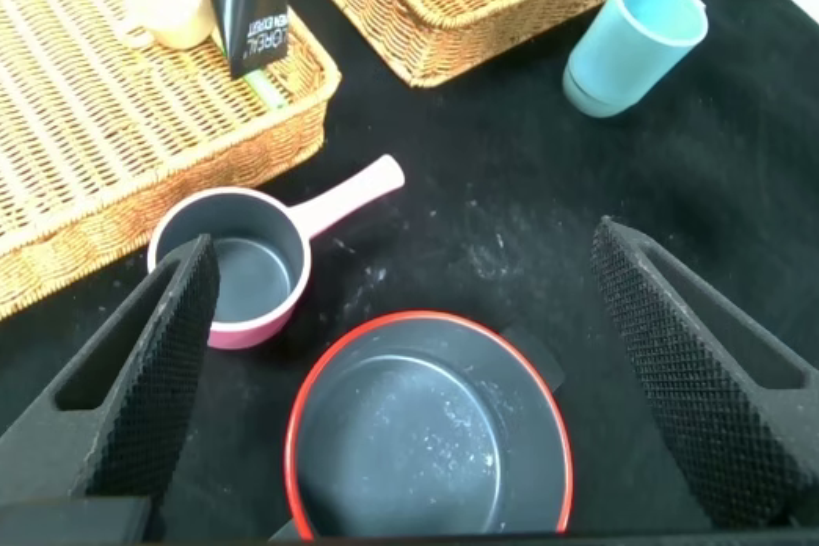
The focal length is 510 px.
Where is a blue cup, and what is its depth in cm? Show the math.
Location: (604, 65)
Edge pixels: (600, 14), (659, 77)
Apparent size = √((659 - 600)² + (77 - 14)²) = 86 px
Physical size ≈ 7.1 cm
Depth = focal length · physical size / apparent size = 510 · 7.1 / 86 = 42.1 cm
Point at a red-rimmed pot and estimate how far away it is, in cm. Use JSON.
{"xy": [427, 457], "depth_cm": 30.9}
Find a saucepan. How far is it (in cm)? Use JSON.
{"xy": [264, 231], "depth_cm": 32.6}
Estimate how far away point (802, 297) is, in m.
0.43
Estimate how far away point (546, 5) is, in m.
0.45
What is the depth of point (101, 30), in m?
0.39
